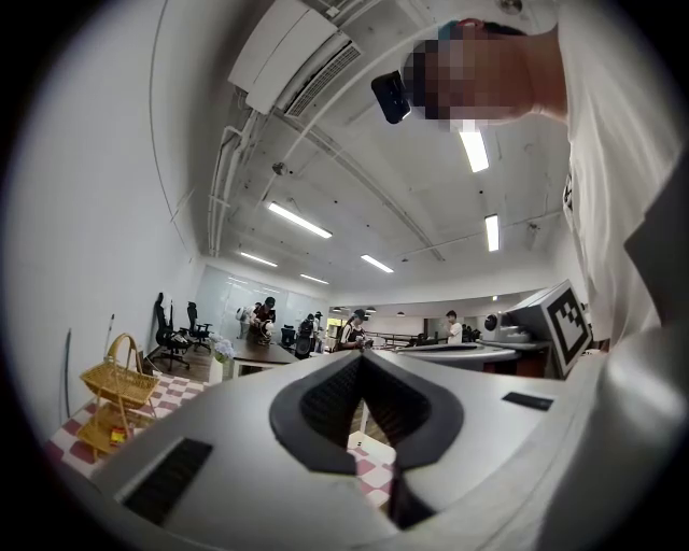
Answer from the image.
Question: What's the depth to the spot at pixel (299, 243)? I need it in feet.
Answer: 16.1 ft

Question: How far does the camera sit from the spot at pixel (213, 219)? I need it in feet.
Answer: 7.6 ft

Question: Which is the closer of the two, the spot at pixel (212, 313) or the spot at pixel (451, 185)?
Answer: the spot at pixel (451, 185)

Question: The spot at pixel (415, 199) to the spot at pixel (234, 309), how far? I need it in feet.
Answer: 18.2 ft

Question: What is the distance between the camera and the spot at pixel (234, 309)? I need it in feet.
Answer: 13.9 ft

